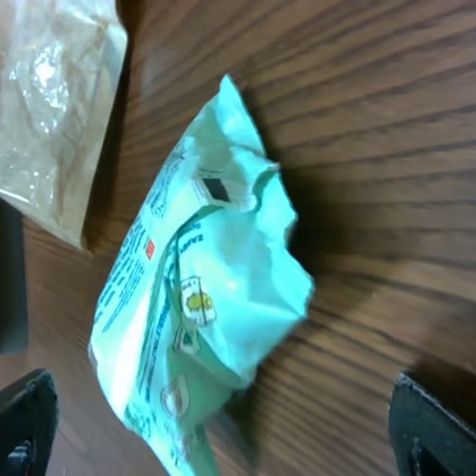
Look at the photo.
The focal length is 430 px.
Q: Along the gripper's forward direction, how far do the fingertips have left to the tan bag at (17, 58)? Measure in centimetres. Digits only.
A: 13.6
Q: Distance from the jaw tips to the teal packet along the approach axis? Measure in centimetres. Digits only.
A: 1.2
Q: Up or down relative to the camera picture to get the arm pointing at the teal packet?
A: up
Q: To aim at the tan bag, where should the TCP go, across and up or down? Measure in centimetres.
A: left 9.2, then up 6.4
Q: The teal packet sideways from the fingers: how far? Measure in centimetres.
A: left 0.3
